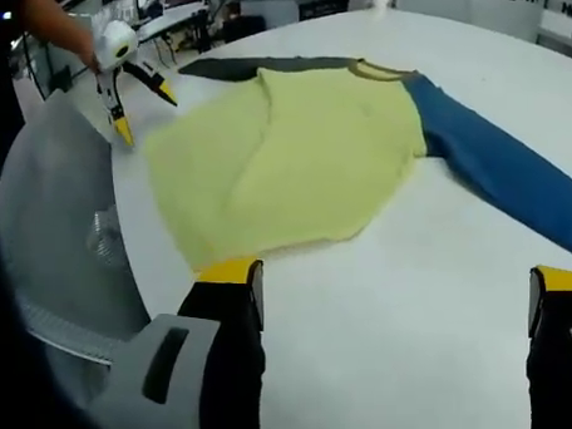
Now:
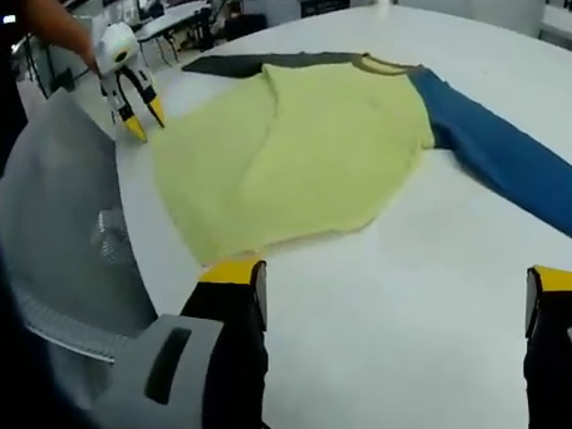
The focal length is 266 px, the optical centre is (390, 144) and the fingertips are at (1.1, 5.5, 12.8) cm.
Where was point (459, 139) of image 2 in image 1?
[452, 147]
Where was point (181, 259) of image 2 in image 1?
[174, 263]
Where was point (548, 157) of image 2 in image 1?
[542, 165]
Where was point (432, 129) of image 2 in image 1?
[424, 137]
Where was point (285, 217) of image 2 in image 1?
[278, 223]
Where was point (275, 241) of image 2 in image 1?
[268, 248]
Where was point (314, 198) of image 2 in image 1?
[306, 205]
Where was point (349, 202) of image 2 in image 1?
[341, 210]
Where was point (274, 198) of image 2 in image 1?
[267, 204]
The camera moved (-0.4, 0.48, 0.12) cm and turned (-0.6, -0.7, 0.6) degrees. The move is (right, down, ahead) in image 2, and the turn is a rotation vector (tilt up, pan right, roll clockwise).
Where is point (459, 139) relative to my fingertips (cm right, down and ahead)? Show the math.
Same point in image 1: (452, 147)
Lens distortion: small
With the camera's turn undone = (452, 147) rotated by (0.6, 0.7, -0.6) degrees = (455, 144)
Disparity in y = 144 − 139 = 5 px, too small to triangulate
Depth by eye ≈ 28.4 cm
Right of the camera ≈ 7.6 cm
Down from the camera ≈ -0.6 cm
From the fingertips = (right, down, depth) − fingertips = (7.6, -0.6, 28.4) − (1.1, 5.5, 12.8) = (6.5, -6.1, 15.6) cm
Between the fingers? no
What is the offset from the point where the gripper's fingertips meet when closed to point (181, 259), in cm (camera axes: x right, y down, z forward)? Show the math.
Same point in image 1: (174, 263)
Lens distortion: too large to triangulate
Depth by eye ≈ 15.7 cm
Right of the camera ≈ -17.7 cm
Down from the camera ≈ 9.7 cm
From the fingertips = (right, down, depth) − fingertips = (-17.7, 9.7, 15.7) − (1.1, 5.5, 12.8) = (-18.8, 4.2, 2.9) cm
Between the fingers? no
